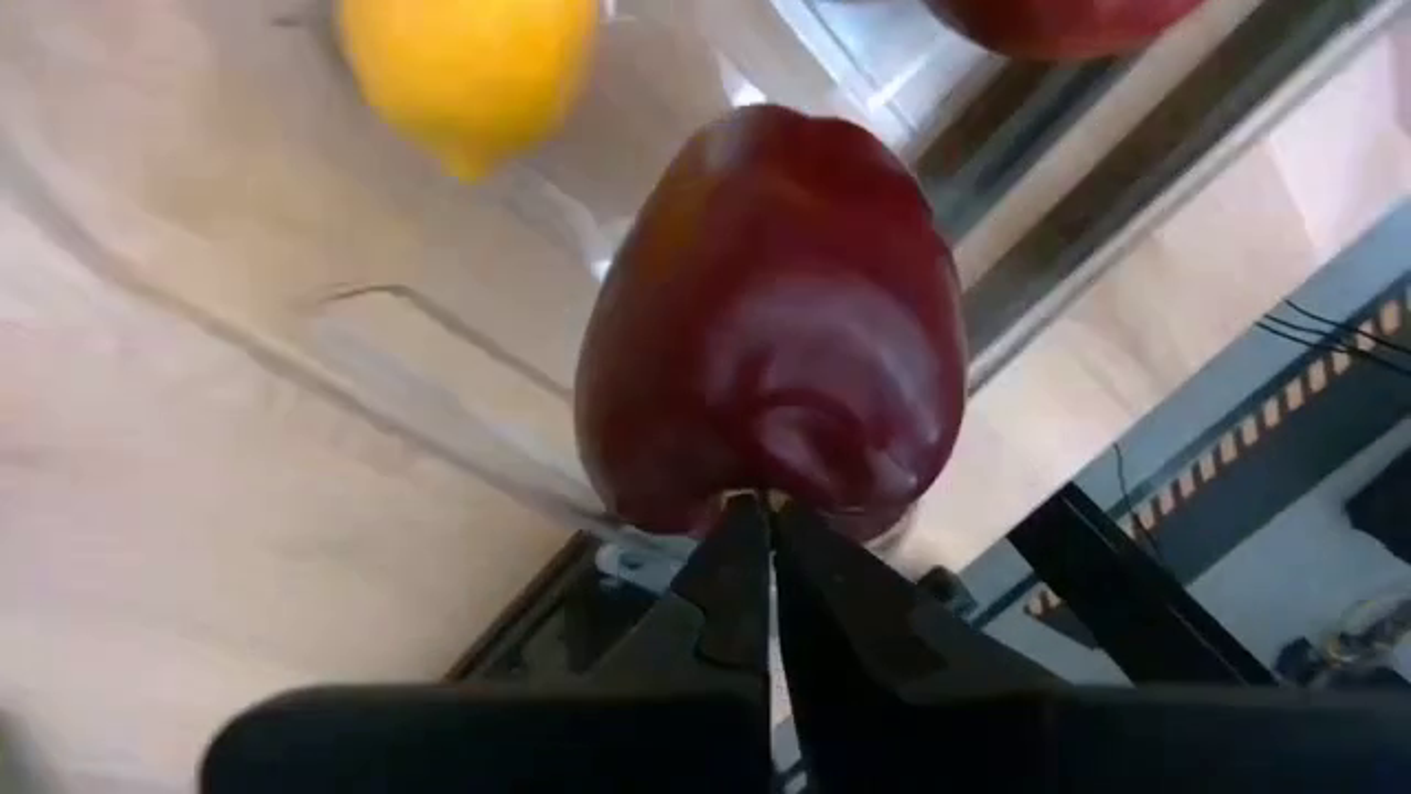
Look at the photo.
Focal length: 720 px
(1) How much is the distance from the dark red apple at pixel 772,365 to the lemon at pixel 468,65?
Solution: 0.086 meters
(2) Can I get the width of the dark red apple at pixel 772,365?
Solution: 0.064 meters
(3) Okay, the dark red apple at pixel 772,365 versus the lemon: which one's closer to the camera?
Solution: the dark red apple
